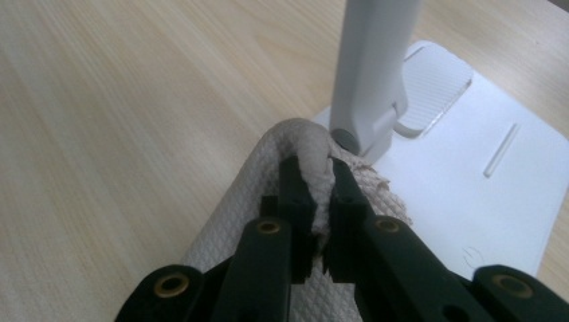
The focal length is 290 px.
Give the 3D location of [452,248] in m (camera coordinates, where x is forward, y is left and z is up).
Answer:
(0.126, -0.074, -0.038)

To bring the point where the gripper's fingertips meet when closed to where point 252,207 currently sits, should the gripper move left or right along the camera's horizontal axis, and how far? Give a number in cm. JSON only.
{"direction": "left", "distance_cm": 1.9}

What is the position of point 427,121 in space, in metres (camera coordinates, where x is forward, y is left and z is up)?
(0.157, -0.077, 0.021)

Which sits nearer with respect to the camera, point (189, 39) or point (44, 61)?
point (44, 61)

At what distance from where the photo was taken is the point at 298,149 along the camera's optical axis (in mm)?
98

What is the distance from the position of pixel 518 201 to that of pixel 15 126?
248 millimetres

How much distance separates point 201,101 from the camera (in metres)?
0.163

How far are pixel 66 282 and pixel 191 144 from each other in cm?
7.5

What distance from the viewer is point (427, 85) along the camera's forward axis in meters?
0.174

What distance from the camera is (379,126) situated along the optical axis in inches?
3.92

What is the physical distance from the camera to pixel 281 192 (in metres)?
0.080

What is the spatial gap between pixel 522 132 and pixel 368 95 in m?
0.135

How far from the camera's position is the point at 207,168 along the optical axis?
0.142m

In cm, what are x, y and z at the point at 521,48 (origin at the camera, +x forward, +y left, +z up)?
(26.5, -21.8, 10.3)

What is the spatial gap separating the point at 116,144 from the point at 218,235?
8.0cm

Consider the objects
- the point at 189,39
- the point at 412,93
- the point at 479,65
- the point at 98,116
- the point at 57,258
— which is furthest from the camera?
the point at 479,65

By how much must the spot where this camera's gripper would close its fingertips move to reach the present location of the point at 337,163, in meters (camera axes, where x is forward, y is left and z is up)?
(-0.016, -0.009, 0.006)

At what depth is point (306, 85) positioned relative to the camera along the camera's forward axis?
7.34 inches

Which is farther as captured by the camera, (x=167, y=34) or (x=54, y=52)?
(x=167, y=34)

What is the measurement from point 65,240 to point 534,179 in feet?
0.748

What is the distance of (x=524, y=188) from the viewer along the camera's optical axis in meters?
0.152

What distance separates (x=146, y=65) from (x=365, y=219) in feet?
0.514

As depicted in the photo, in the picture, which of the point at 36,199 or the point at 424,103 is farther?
the point at 424,103

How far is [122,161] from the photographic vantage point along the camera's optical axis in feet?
0.445

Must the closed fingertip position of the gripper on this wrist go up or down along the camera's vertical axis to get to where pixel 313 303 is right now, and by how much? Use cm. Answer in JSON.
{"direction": "down", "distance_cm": 3.6}

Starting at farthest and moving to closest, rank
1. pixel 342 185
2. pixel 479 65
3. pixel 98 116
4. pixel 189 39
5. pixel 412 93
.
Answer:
pixel 479 65 > pixel 189 39 > pixel 412 93 > pixel 98 116 > pixel 342 185

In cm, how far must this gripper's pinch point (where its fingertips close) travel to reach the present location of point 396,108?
4.7
